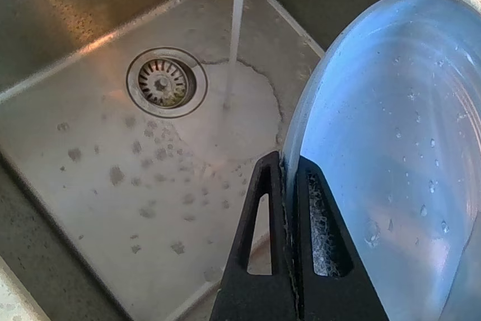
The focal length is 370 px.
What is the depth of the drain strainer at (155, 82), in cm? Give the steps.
Physical size ~ 12.4 cm
Endpoints: (126, 82), (206, 82)
Size in the image = 206 - 126 = 80 px
Depth = focal length * physical size / size in the image = 370 * 12.4 / 80 = 57.4 cm
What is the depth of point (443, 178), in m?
0.207
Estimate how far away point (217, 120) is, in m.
0.577
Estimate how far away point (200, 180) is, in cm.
54.1
